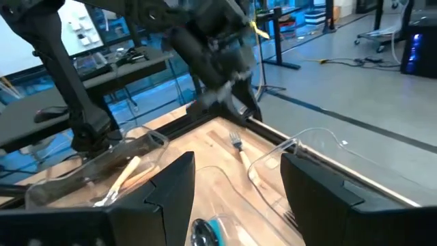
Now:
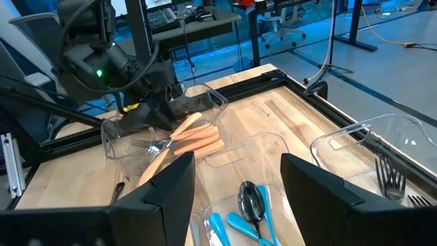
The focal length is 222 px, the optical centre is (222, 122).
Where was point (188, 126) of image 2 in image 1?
[132, 171]
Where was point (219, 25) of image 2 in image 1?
[152, 65]
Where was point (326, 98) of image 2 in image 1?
[261, 119]
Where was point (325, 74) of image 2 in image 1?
[263, 94]
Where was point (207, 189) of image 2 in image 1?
hidden
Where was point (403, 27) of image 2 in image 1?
[315, 47]
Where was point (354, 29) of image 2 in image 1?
[279, 52]
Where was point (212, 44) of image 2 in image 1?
[153, 81]
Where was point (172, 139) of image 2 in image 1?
[117, 188]
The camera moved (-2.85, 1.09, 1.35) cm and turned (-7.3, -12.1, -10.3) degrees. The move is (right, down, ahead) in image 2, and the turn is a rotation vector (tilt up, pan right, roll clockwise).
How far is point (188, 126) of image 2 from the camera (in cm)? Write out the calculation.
In image 1: (132, 171)
Lens distortion: small
Corrected for the turn = (132, 171) rotated by (7.3, 12.1, 10.3) degrees = (180, 128)
Parallax in x = 180 − 188 = -8 px, too small to triangulate
Estimated depth ≈ 55.8 cm
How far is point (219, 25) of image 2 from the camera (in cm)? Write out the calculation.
In image 1: (152, 65)
Lens distortion: small
Corrected for the turn = (152, 65) rotated by (7.3, 12.1, 10.3) degrees = (213, 29)
Parallax in x = 213 − 219 = -6 px, too small to triangulate
Estimated depth ≈ 94.6 cm
